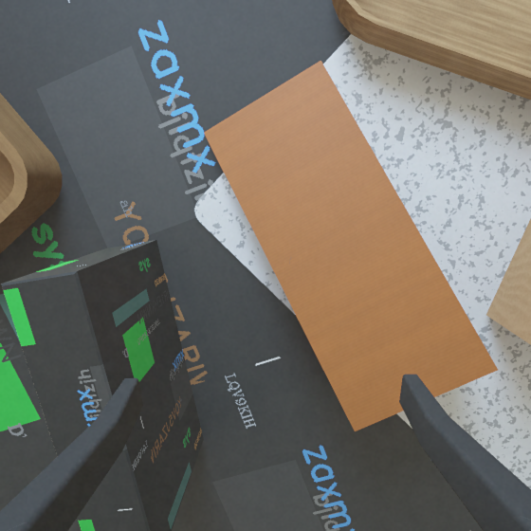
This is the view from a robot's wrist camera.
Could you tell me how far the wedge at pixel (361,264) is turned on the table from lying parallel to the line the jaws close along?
62°
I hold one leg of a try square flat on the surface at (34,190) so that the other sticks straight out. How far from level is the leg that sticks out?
0°
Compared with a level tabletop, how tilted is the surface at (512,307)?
90°
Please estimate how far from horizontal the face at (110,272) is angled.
90°
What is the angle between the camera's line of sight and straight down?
13°
